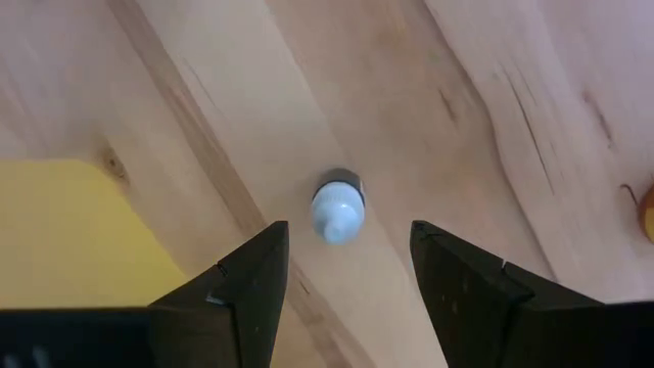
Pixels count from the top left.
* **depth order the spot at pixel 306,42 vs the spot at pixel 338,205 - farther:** The spot at pixel 306,42
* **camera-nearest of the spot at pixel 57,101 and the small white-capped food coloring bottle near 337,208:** The small white-capped food coloring bottle near 337,208
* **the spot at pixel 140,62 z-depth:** 0.135m
